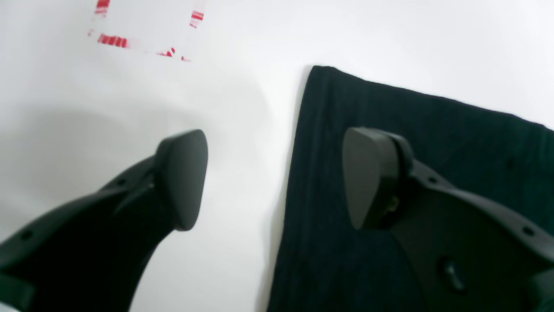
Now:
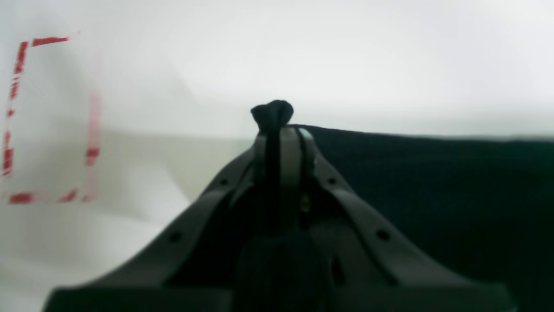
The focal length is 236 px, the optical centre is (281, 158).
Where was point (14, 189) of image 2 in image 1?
[110, 31]
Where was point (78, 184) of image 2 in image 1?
[179, 42]
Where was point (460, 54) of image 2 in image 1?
out of view
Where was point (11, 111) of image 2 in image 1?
out of view
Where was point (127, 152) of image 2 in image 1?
[234, 23]
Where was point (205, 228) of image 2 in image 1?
on the gripper
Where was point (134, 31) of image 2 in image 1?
out of view
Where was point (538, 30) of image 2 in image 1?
out of view
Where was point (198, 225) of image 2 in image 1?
on the gripper
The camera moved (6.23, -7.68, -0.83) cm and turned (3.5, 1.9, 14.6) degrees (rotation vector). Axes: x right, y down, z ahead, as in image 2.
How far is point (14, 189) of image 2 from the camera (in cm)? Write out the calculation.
In image 1: (110, 31)
Lens distortion: too large to triangulate
Depth ≈ 19.1 cm
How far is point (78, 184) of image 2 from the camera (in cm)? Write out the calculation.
In image 1: (179, 42)
Lens distortion: small
With the camera's turn undone = (179, 42) rotated by (-3.5, -1.9, -14.6) degrees = (148, 87)
Shift in y = 87 - 184 = -97 px
Pixels from centre = 87 - 158 = -71 px
Depth = (focal length * move down - pixels from centre * move ahead) / shift = (236 * (-7.68) - (-71) * (-0.83)) / (-97) = (-1812.48 - 58.93) / (-97) = -1871.41 / (-97) = 19.3 cm
